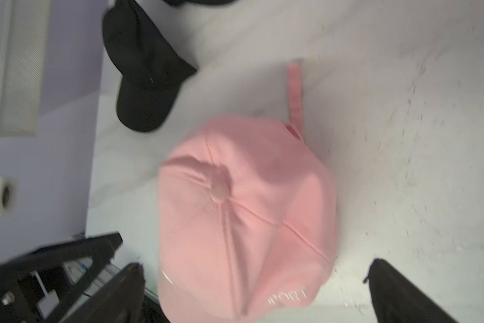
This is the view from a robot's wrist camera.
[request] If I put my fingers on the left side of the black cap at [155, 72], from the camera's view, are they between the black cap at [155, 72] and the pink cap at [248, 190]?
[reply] no
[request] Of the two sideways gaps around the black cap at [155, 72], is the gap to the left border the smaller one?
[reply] yes
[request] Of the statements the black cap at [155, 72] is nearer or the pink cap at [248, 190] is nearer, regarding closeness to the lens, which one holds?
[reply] the pink cap is nearer
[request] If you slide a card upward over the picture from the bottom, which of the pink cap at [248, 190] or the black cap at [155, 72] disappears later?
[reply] the black cap
